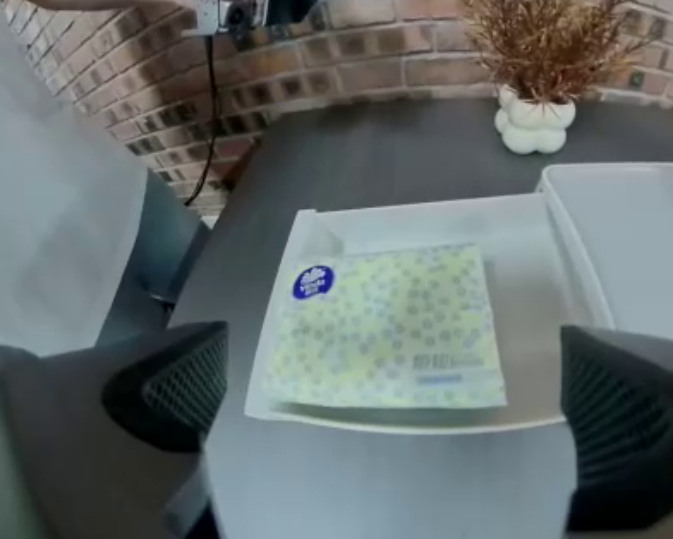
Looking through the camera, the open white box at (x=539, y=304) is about 17.7 centimetres away.
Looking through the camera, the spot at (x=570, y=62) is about 14.2 centimetres away.
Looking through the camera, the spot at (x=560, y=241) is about 15.9 centimetres away.
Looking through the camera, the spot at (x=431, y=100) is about 39.1 centimetres away.
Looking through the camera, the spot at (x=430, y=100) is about 39.2 centimetres away.
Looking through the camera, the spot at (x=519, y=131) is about 24.8 centimetres away.
